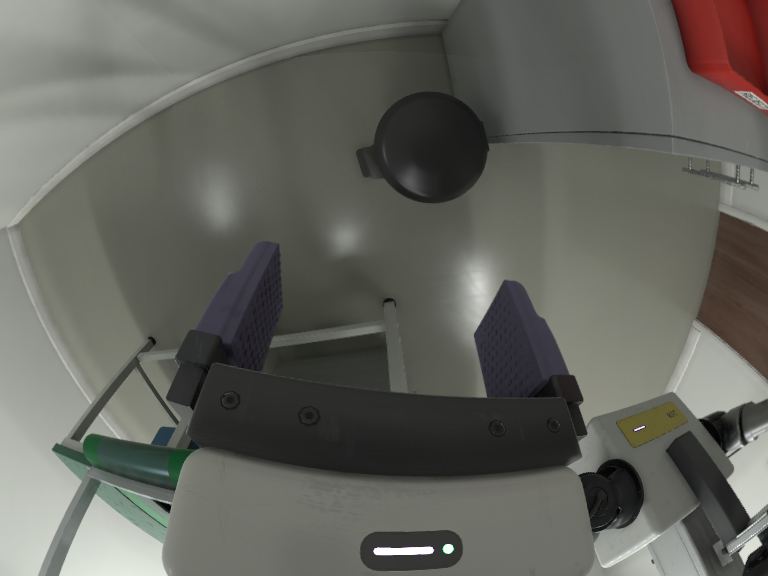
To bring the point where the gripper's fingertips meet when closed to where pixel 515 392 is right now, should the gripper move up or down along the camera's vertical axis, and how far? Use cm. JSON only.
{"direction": "down", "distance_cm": 3.6}

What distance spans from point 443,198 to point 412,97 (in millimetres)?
229

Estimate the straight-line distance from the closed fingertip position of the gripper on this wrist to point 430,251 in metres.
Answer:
0.954

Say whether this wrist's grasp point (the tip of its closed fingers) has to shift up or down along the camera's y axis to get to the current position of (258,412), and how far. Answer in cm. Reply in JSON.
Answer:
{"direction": "down", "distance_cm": 2.3}

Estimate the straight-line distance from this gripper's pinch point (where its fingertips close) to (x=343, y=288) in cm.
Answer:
99.0

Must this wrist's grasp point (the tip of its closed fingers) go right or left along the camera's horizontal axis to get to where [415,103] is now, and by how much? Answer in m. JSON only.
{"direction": "right", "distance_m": 0.062}

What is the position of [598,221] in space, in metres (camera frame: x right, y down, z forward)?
(0.903, -0.280, 1.024)

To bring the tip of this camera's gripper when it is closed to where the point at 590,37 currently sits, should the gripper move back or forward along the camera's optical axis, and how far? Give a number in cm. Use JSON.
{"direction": "forward", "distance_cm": 9.0}

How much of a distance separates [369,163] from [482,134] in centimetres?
25.2

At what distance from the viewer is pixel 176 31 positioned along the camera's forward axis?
0.371m

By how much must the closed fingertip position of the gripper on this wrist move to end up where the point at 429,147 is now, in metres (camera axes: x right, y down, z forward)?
(0.089, -0.285, 0.425)

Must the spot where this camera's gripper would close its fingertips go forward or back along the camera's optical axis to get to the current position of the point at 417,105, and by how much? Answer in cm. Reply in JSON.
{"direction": "forward", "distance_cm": 39.8}

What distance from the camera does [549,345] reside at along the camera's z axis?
96 millimetres

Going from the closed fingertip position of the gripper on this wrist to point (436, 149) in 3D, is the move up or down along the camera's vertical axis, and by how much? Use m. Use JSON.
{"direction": "up", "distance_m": 0.282}

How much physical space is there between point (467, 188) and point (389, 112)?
234 millimetres

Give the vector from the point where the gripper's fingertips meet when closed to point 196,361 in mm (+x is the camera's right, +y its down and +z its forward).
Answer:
(-51, 16, -65)

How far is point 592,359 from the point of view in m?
1.351

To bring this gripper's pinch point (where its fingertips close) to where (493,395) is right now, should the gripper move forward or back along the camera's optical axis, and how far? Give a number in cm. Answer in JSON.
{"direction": "back", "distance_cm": 1.7}

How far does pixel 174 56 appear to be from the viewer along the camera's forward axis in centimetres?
47.3

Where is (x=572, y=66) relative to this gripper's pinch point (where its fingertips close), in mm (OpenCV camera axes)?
(263, -314, 152)
